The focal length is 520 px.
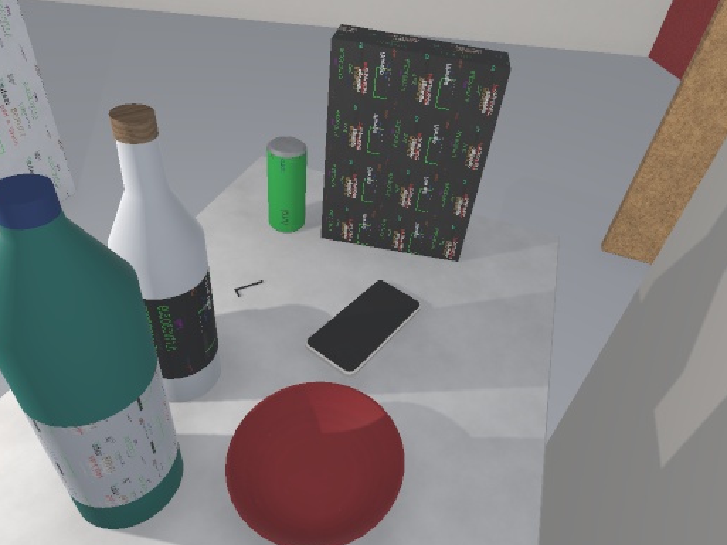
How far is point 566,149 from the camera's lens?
2.60 metres

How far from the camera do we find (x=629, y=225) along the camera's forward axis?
6.148 ft

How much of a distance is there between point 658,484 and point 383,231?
0.47 meters

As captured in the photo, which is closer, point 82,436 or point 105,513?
point 82,436

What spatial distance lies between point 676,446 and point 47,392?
619mm

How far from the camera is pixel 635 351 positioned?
2.588ft

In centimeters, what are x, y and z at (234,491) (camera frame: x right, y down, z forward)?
(-10.7, 18.3, 45.3)

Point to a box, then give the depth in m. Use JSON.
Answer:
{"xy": [407, 139], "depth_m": 0.642}

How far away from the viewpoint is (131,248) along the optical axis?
0.42 metres

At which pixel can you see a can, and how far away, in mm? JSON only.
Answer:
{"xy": [286, 183], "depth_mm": 709}

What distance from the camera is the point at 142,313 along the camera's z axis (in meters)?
0.36

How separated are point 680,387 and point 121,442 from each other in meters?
0.60

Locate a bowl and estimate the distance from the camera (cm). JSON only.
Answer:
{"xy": [315, 466], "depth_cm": 50.9}

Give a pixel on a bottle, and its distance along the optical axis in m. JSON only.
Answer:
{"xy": [165, 258], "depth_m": 0.428}

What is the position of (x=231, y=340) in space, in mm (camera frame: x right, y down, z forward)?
(-152, 78, 617)

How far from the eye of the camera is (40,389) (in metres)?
0.33

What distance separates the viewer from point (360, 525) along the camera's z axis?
1.478 ft

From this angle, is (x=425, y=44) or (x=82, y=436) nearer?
(x=82, y=436)

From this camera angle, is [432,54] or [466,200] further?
[466,200]

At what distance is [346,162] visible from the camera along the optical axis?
2.223 ft

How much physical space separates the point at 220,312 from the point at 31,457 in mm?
228
